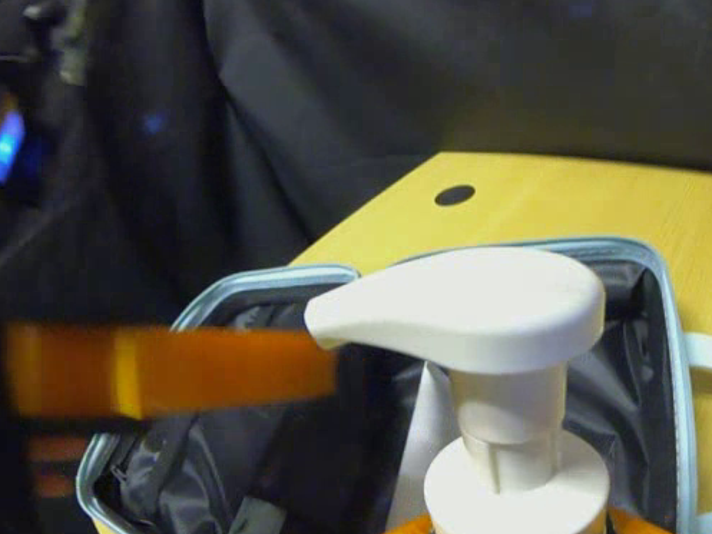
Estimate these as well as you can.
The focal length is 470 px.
### How do the spot at pixel (500, 457) and the suitcase seen at (659, 318) compare, which is closer to the camera?
The spot at pixel (500, 457) is nearer the lens.

### Need depth of the white pump bottle seen at (502, 433) from the camera. [centimetres]
7.7cm from the camera.

### Which has the lower depth value, the spot at pixel (413, 533) or the spot at pixel (227, 60)?
The spot at pixel (413, 533), I think.

### In terms of distance from the camera, does the spot at pixel (691, 55) exceed the spot at pixel (388, 139)? Yes or no?
no

### Of the spot at pixel (297, 105) and the spot at pixel (578, 455), which is a longer way from the camera?
The spot at pixel (297, 105), by depth.

### what's the real distance the suitcase seen at (659, 318) to the white pump bottle seen at (502, 433)
[centimetres]
About 23.2cm, straight-line.

### how far away is the spot at pixel (500, 457) from the spot at pixel (227, 60)
[centimetres]
Around 97.3cm.

